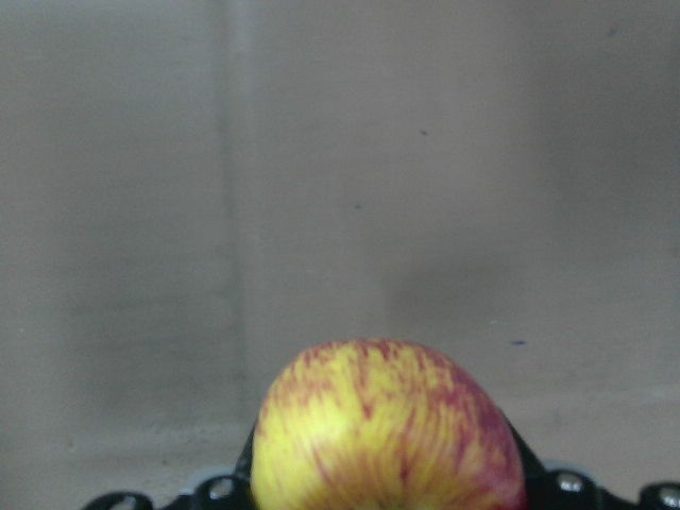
distance from camera to the spot at <492, 28>: 239 millimetres
Euclidean the spot at <308, 184>–the spot at <492, 28>: 117 millimetres
camera range to the spot at <53, 254>: 240 millimetres
dist the spot at <53, 254> to the spot at <257, 272>: 100 millimetres
the spot at <373, 77> distance from the spot at <439, 305>: 115 millimetres
the spot at <257, 272> depth estimate: 239 millimetres
